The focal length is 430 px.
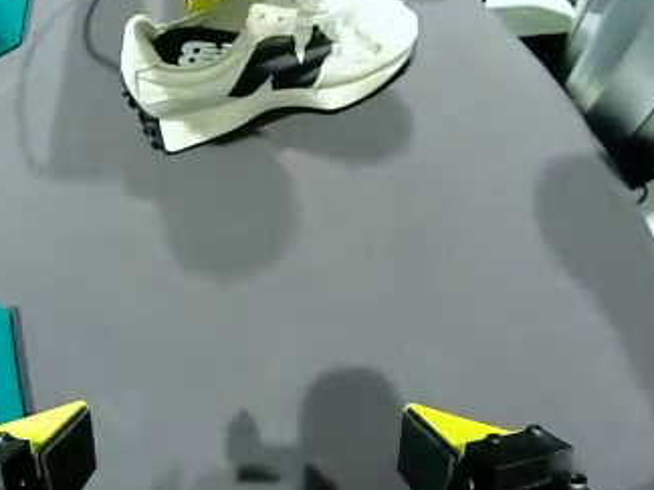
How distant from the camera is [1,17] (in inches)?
15.02

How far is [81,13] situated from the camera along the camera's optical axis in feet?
1.50

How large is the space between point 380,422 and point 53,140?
0.41 metres

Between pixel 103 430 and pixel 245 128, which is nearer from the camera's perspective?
pixel 103 430

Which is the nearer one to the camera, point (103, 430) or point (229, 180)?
point (103, 430)

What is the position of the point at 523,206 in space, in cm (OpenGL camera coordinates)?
(18.1, 3.5, -36.1)

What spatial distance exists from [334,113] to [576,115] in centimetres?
28.3

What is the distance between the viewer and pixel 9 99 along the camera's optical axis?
0.39 meters

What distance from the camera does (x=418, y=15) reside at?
18.16 inches

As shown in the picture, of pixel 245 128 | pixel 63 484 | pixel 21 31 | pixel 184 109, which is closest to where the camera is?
pixel 63 484

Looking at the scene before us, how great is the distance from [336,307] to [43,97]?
40.2cm

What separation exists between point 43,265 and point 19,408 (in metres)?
0.13

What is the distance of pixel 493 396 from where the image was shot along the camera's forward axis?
296 millimetres

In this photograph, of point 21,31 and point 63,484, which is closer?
point 63,484

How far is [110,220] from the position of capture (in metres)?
0.34

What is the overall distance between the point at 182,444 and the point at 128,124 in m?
0.30

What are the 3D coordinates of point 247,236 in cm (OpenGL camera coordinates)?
(-6.3, 0.7, -33.6)

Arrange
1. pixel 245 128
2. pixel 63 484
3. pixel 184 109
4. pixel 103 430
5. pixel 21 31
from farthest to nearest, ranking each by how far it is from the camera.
pixel 21 31, pixel 245 128, pixel 184 109, pixel 103 430, pixel 63 484

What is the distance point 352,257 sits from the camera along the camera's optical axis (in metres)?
0.33

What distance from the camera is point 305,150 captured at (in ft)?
1.22

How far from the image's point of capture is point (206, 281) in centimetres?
31.9

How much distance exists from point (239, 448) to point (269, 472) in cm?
2.8

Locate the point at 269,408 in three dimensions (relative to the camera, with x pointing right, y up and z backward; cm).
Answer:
(-3.9, -11.6, -28.5)
